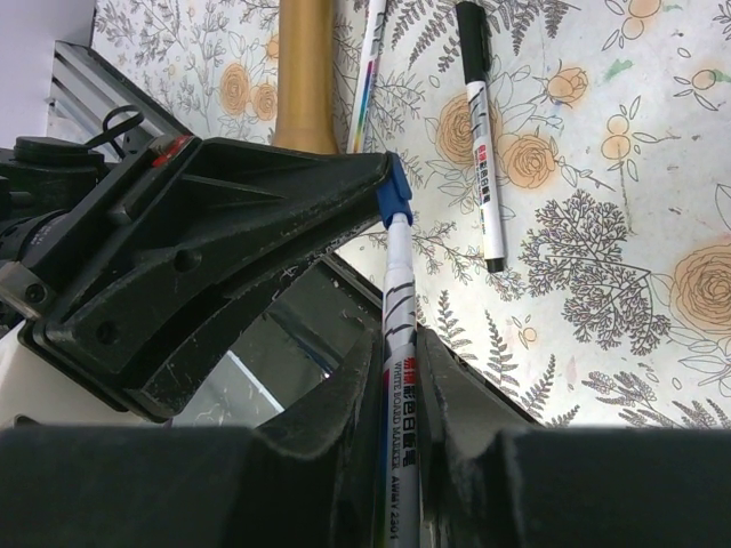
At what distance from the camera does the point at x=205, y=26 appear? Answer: The camera is separated from the point at x=205, y=26 by 41.4cm.
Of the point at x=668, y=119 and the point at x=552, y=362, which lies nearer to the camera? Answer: Of the two, the point at x=668, y=119 and the point at x=552, y=362, the one nearest the camera is the point at x=668, y=119.
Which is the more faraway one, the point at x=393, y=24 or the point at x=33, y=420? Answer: Comparing the point at x=393, y=24 with the point at x=33, y=420, the object at greater depth is the point at x=393, y=24.
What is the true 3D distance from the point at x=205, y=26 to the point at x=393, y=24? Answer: The Euclidean distance from the point at x=205, y=26 to the point at x=393, y=24 measures 19.8cm.
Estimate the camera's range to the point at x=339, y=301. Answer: The photo places the point at x=339, y=301 at a depth of 34.6cm.
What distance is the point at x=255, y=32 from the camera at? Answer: The point at x=255, y=32 has a depth from the camera of 37.5cm.
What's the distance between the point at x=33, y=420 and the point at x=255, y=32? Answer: The vector from the point at x=33, y=420 to the point at x=255, y=32 has a length of 31.2cm.
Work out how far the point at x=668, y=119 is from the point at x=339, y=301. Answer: The point at x=668, y=119 and the point at x=339, y=301 sit about 22.3cm from each other.
